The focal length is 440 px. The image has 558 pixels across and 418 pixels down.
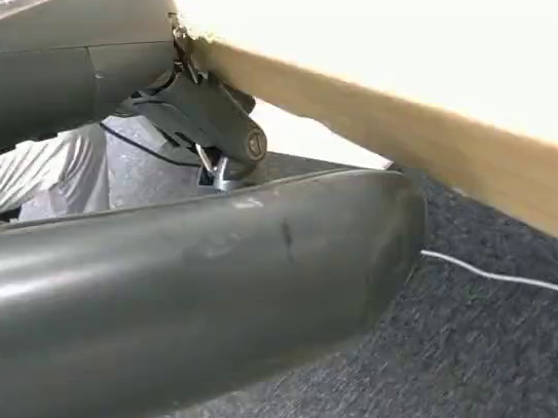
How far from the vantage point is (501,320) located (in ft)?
2.501

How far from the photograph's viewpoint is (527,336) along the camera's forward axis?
28.88 inches

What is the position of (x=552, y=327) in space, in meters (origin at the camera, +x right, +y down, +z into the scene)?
(0.419, 0.183, 0.727)

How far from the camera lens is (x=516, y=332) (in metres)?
0.742

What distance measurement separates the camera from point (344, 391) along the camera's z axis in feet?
2.578

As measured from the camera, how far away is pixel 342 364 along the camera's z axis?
32.21 inches

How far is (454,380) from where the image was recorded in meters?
0.733

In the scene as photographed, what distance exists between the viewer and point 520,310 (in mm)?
762

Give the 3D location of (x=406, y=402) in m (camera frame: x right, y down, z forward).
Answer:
(0.203, 0.312, 0.737)

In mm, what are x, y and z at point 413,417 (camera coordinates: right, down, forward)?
(209, 329, 720)

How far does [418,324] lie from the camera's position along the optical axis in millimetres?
814

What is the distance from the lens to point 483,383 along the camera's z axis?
715 millimetres
